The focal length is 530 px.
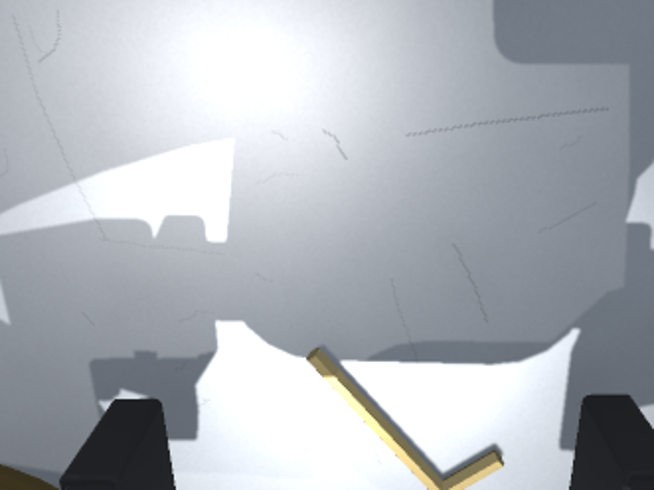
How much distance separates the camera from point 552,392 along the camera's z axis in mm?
112

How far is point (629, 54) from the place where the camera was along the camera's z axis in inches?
3.34

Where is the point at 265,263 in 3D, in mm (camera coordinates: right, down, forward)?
(-12, 3, 108)

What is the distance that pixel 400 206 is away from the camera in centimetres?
10.0

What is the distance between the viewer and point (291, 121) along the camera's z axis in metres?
0.096

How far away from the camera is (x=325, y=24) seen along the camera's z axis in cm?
8.9

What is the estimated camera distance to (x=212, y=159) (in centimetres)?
10.1

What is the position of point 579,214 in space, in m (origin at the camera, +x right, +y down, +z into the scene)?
(0.048, -0.006, 0.097)

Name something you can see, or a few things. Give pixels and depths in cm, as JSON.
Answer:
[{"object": "hex key", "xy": [398, 441], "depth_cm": 11.7}]

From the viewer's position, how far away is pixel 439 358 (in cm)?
11.2

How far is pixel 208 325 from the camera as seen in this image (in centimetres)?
11.5
